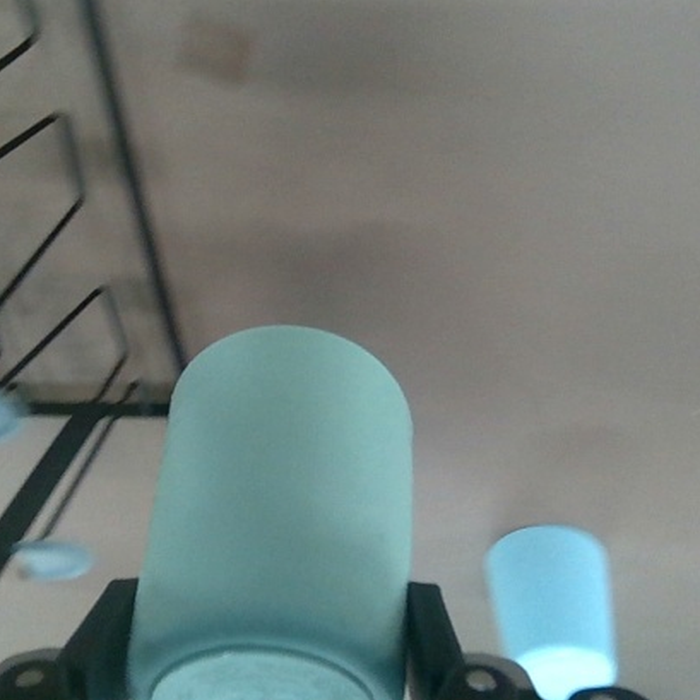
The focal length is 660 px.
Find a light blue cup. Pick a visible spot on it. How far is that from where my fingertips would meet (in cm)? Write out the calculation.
Where the fingertips would meet: pixel (278, 613), depth: about 16.4 cm
Light blue cup: pixel (267, 652), depth: about 11.8 cm
Ahead = object depth - fingertip depth = 11.8 - 16.4 = -4.6 cm
Right of the fingertips: about 0.1 cm
Down from the fingertips: about -0.9 cm
Straight-line distance = sqrt(ahead^2 + right^2 + down^2) = sqrt((-4.6)^2 + 0.1^2 + (-0.9)^2) = 4.7 cm
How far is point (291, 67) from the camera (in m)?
0.283
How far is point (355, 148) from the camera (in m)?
0.299
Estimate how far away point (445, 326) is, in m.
0.346
